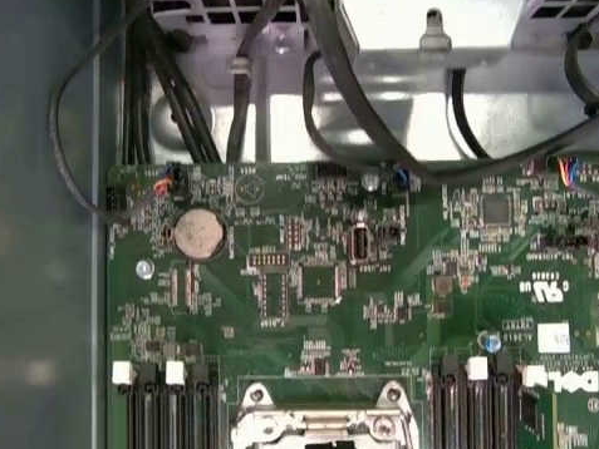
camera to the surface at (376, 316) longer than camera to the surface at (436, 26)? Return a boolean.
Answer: True
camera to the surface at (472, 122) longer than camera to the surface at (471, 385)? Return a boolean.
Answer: True
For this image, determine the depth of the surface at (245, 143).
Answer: The camera is 23 cm from the surface at (245, 143).
